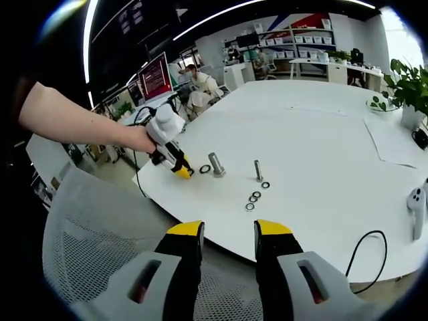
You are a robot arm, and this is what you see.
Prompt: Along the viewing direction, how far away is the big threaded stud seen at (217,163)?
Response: 1.1 ft

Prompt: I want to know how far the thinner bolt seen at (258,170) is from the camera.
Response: 1.0 ft

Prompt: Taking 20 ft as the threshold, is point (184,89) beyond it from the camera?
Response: no

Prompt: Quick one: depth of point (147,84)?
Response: 2.3 ft

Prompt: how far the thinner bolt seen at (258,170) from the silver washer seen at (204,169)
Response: 0.6 ft

